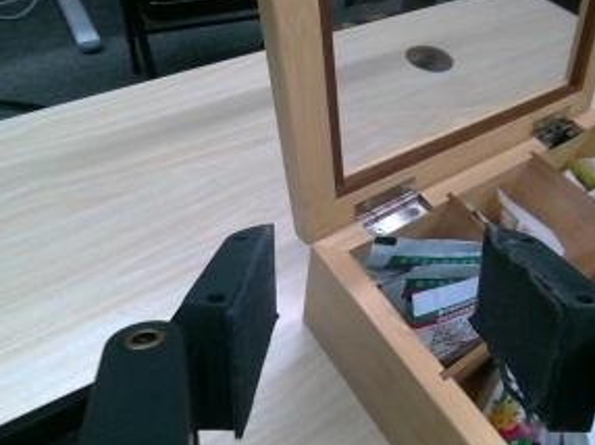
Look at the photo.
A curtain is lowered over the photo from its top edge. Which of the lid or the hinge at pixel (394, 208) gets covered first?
The lid.

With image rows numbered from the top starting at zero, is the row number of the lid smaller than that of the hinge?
Yes.

